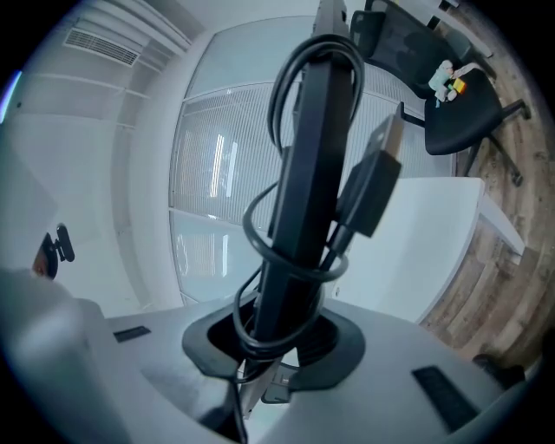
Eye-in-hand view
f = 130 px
(1) For the point at x=188, y=199 and the point at x=251, y=197, which is farther from the camera? Answer in a sentence.
Solution: Checking the point at x=188, y=199 against the point at x=251, y=197, the farther from the camera turns out to be the point at x=188, y=199.
(2) Please tell me the depth of the point at x=167, y=152 as seen from the camera. [metres] Answer in a sentence.
Solution: The depth of the point at x=167, y=152 is 0.885 m.
(3) Is the point at x=361, y=256 out past 0.28 m from the camera? True or false?
Solution: True
(4) Estimate the camera's range to the point at x=353, y=140. [metres] Answer in a sentence.
Solution: Looking through the camera, the point at x=353, y=140 is about 0.612 m away.
(5) I need to know if the point at x=353, y=267 is closer than 0.83 m to the camera. True or false?
Solution: True
(6) Check whether the distance from the camera to the point at x=166, y=269 exceeds 2 m. True or false?
Solution: False
(7) Distance, the point at x=167, y=152 to the point at x=353, y=267? [metres] Answer in a sentence.
Solution: The distance from the point at x=167, y=152 to the point at x=353, y=267 is 1.672 m.
